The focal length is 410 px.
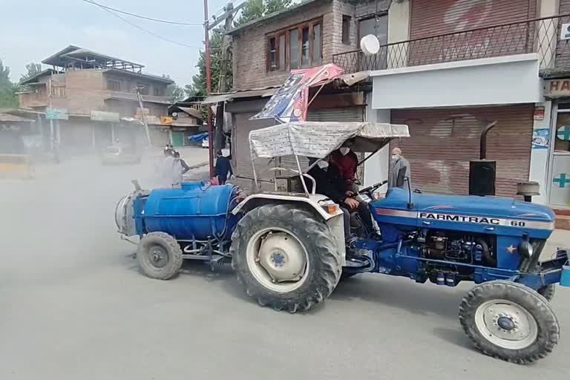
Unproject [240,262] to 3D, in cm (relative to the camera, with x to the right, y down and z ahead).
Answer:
(-51, 84, 479)

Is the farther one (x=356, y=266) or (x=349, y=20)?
(x=349, y=20)

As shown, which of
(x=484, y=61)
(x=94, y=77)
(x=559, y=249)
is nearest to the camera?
(x=559, y=249)

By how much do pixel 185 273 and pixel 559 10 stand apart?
9469 millimetres

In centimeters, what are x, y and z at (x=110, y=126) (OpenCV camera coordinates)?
(-1417, -517, 3369)

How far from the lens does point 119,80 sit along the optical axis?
43281mm

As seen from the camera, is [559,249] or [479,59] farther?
[479,59]

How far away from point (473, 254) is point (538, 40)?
24.2ft

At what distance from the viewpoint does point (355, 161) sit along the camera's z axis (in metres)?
5.45

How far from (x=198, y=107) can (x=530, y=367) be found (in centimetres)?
1791

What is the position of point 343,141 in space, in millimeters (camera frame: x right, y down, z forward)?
(600, -500, 4258)

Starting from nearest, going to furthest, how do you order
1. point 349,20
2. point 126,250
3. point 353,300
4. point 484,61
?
point 353,300 < point 126,250 < point 484,61 < point 349,20

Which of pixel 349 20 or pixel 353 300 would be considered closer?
pixel 353 300

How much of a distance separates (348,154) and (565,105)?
6.45 metres

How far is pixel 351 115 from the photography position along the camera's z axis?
12.3m

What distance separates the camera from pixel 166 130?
42312mm

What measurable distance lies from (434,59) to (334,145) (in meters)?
8.02

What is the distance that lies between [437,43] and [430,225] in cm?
818

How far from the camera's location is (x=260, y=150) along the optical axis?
15.5ft

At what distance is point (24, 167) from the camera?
47.5 ft

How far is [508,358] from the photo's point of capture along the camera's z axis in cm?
350

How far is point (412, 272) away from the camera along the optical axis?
443cm

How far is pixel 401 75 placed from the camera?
420 inches
